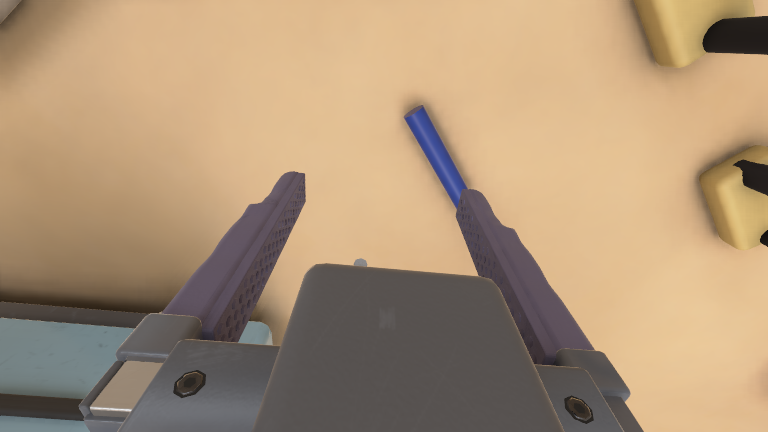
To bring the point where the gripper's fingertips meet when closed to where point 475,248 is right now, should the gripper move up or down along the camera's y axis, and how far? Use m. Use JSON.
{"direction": "down", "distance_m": 0.025}

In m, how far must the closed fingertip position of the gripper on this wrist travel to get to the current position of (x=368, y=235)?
0.19

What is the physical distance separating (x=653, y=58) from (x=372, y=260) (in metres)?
0.32

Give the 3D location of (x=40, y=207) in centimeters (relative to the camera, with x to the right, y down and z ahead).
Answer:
(-36.7, -0.9, 34.0)

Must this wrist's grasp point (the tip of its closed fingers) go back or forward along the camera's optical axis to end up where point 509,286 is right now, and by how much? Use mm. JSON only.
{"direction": "back", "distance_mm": 66}

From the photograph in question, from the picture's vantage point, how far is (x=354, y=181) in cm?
32.3

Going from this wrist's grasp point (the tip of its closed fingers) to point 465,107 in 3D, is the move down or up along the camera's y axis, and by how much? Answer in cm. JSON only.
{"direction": "up", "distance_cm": 8.7}

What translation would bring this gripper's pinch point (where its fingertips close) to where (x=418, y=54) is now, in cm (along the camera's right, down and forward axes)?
(2.9, -12.4, 9.9)

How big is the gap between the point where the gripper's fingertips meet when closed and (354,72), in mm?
156

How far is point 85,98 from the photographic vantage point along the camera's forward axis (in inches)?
11.27

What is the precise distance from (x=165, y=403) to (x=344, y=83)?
0.27m

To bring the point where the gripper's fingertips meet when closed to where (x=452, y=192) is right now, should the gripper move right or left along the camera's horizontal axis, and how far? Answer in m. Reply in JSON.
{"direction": "right", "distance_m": 0.067}

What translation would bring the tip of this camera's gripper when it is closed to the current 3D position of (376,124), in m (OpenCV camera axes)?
(-0.006, -0.074, 0.127)

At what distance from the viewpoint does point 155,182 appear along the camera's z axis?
0.33 m

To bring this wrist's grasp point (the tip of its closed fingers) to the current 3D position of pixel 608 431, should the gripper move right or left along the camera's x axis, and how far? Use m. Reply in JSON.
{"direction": "right", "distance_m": 0.038}

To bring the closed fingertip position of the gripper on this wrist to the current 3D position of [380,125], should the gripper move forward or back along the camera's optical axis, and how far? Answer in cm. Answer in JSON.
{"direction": "forward", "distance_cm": 12.7}

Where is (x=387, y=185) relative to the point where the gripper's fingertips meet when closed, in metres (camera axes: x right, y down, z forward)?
(0.004, -0.020, 0.156)

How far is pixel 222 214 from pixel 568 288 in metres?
0.41

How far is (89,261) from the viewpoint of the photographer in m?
0.37

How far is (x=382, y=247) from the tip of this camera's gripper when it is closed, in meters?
0.20
